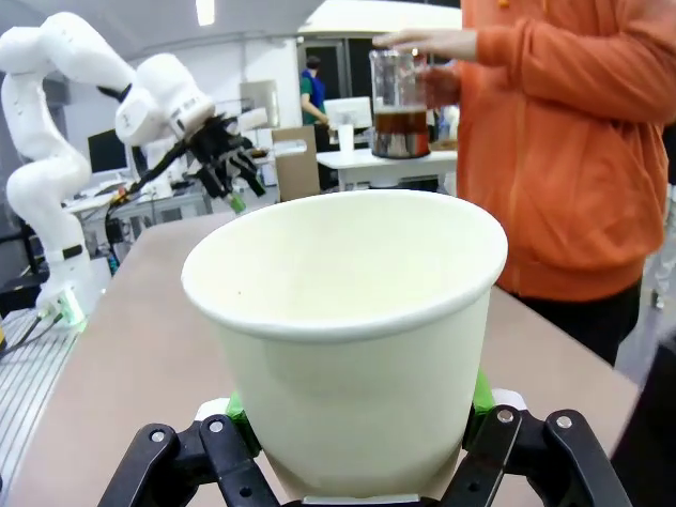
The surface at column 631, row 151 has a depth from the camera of 37.5cm.
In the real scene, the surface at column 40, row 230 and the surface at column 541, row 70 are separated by 97.9cm, point to point.
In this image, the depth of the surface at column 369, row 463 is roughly 8.3cm.
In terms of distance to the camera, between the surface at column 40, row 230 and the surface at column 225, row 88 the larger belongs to the surface at column 225, row 88.
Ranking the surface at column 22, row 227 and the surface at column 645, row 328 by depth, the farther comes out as the surface at column 22, row 227.
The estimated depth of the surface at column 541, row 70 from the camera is 37.6cm.
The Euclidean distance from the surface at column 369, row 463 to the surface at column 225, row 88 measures 645.7cm.
